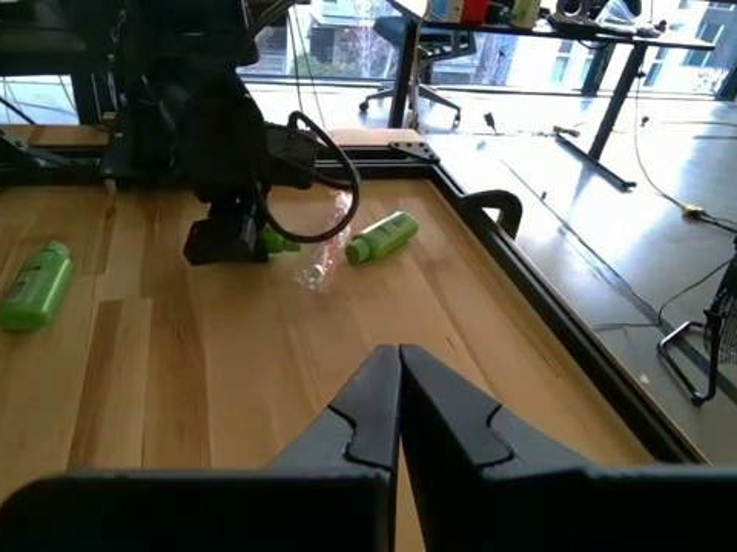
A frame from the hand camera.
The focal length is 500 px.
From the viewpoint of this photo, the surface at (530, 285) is 20 in away.
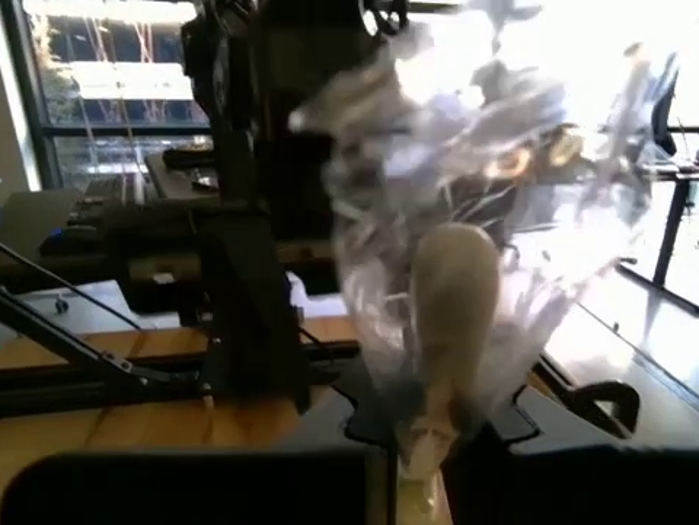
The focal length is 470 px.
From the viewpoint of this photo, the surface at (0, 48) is 110 in away.
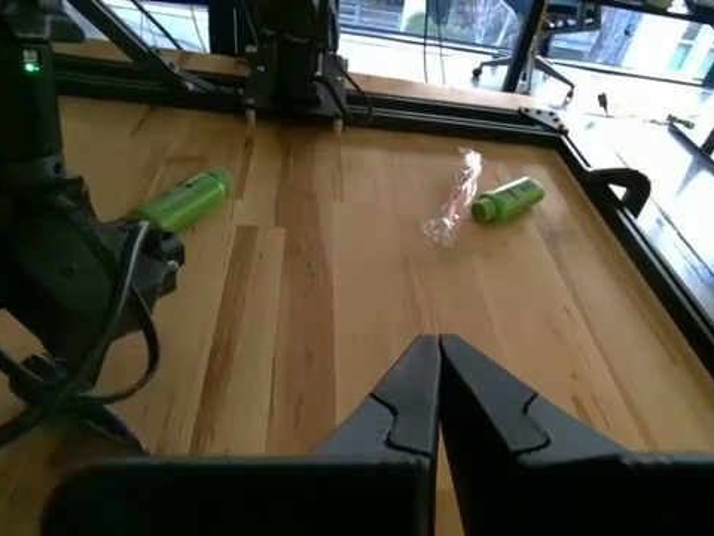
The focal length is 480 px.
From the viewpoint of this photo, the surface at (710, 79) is 135 in away.
